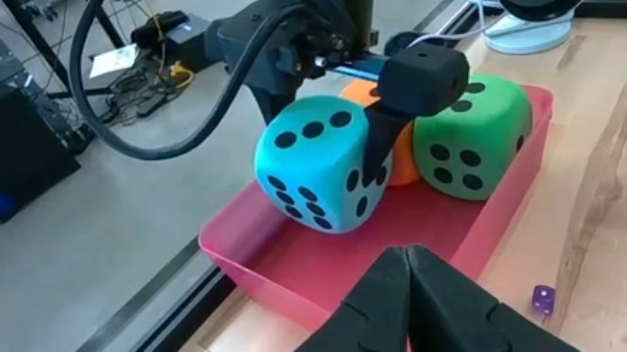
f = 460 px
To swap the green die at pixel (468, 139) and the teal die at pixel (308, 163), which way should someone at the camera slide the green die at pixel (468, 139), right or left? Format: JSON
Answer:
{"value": "left"}
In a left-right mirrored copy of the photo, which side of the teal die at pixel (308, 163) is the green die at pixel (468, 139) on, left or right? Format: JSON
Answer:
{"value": "left"}
